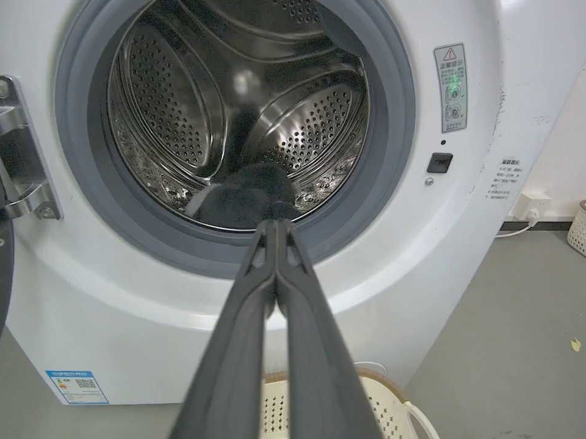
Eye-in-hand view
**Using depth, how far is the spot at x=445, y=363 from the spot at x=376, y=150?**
Around 22.1 inches, point to point.

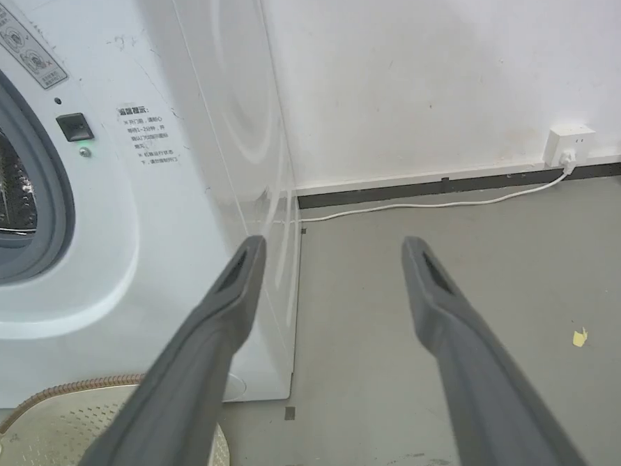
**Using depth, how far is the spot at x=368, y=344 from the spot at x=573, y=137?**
Around 27.6 inches, point to point.

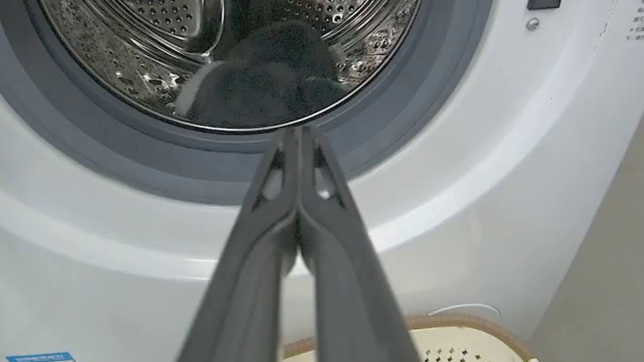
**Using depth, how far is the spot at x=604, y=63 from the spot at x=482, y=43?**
Around 3.4 inches, point to point.

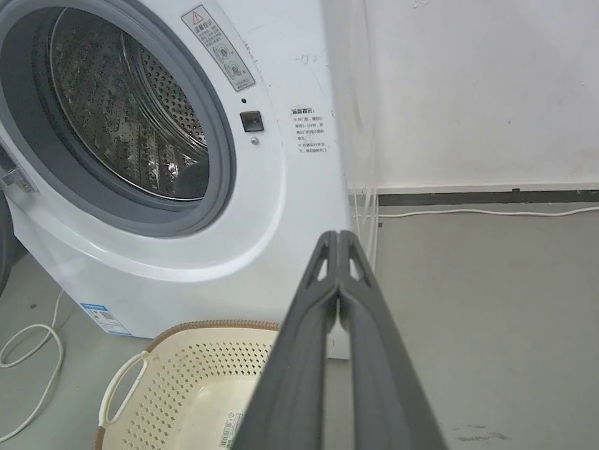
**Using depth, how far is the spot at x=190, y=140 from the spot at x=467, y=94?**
Around 26.3 inches, point to point.

